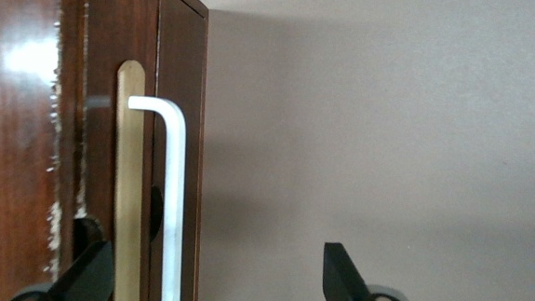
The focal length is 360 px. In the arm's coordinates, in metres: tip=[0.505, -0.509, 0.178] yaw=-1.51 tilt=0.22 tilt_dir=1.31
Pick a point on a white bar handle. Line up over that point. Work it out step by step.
White bar handle: pixel (166, 107)
Going straight down, the gripper lands at: (271, 185)
Gap right in the picture ≈ -0.038 m
Gap up in the picture ≈ 0.072 m
Picture right, in the arm's axes = (cos(yaw), sin(yaw)) = (cos(-1.51), sin(-1.51)) = (0.061, -0.998)
Picture up, in the arm's axes = (-sin(yaw), cos(yaw)) = (0.998, 0.061)
Move = gap right · picture right + gap up · picture up = -0.038 · (0.061, -0.998) + 0.072 · (0.998, 0.061) = (0.070, 0.042) m
New position = tip + move = (0.505, -0.509) + (0.070, 0.042) = (0.575, -0.467) m
Length of the move = √(0.070² + 0.042²) = 0.082 m
Lined up already (within 0.02 m)? 0.082 ≥ 0.02, so no
